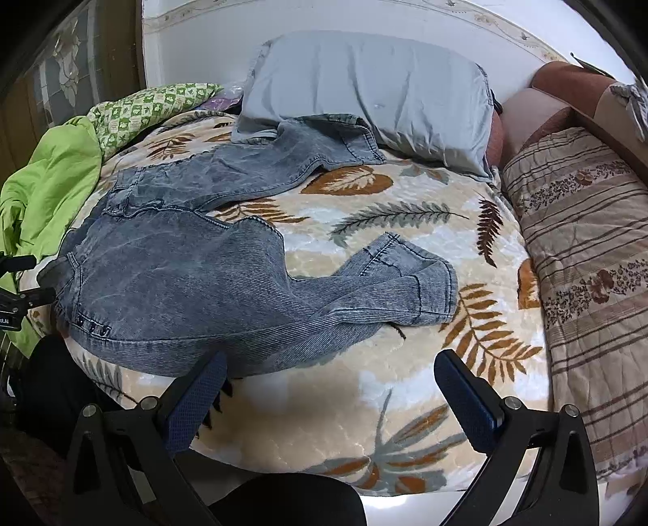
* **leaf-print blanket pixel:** (405, 388)
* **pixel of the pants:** (174, 283)
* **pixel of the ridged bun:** no ridged bun visible
